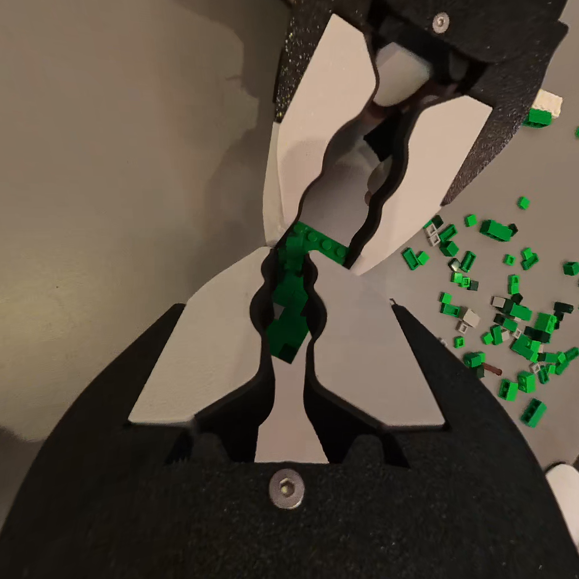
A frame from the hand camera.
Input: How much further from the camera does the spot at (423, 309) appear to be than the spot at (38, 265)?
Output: 7.7 cm
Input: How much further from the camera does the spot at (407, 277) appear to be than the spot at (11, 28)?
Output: 8.8 cm
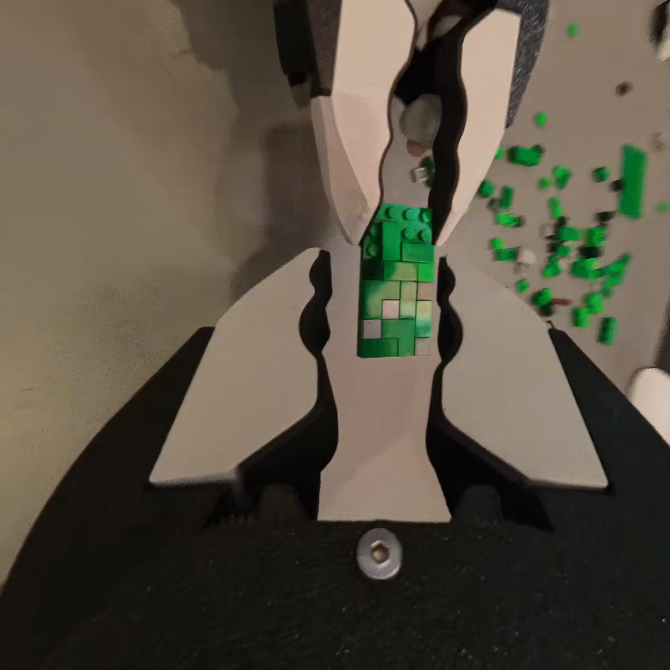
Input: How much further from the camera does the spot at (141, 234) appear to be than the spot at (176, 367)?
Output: 9.1 cm
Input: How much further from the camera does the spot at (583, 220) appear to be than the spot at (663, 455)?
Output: 23.1 cm
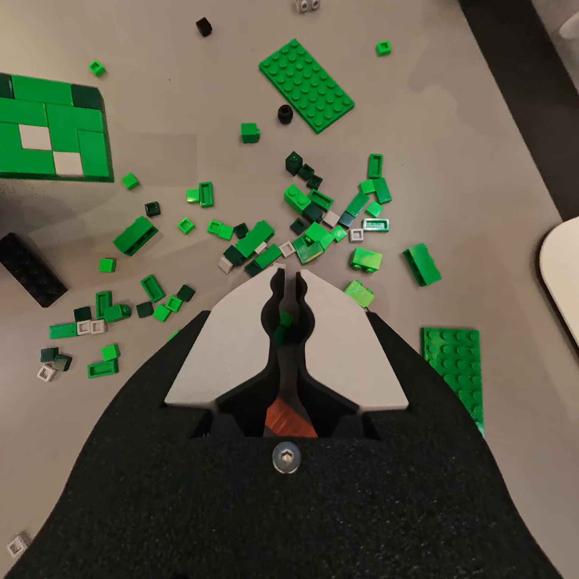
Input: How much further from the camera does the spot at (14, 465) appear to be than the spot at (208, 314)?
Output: 4.6 cm
